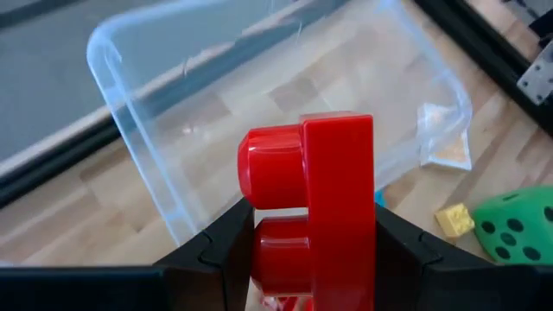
What's the depth to the small yellow plastic block @ x=454, y=218, in cm? Roughly is fine. Reply in plain English.
From the lens, the small yellow plastic block @ x=454, y=218 is about 35 cm away.

What's the grasp width for the small yellow plastic block @ x=454, y=218, in cm? Roughly is fine. Reply in plain English.
The true width of the small yellow plastic block @ x=454, y=218 is 4 cm.

